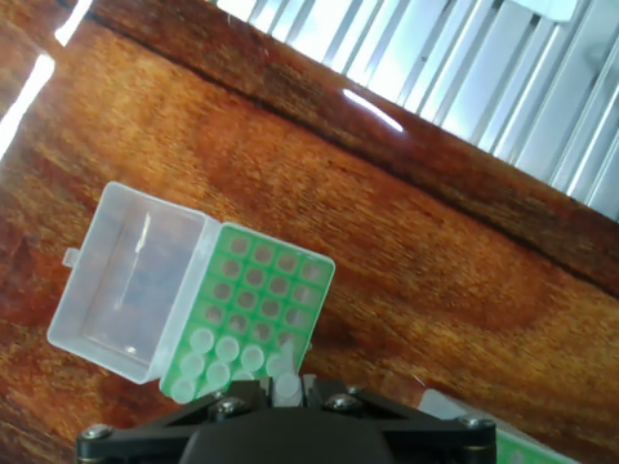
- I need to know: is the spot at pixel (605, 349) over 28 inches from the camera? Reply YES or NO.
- NO
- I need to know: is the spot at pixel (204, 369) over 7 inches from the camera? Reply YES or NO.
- YES
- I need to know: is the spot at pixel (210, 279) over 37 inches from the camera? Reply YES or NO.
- NO
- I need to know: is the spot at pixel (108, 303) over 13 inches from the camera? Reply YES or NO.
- YES
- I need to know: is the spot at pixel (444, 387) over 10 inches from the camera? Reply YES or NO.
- YES
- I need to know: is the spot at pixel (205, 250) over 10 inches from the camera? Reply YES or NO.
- YES
